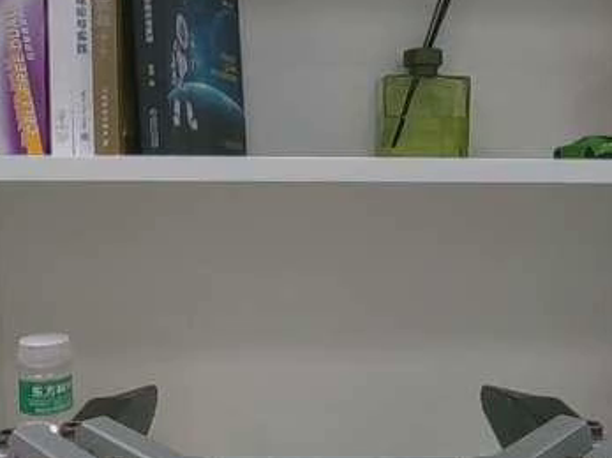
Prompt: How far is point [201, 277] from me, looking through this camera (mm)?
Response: 748

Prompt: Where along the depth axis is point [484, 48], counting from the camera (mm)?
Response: 764

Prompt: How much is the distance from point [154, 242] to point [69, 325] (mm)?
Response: 123

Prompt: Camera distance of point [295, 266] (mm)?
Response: 759

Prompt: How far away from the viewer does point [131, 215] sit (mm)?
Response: 735

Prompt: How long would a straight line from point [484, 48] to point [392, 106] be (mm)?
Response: 135

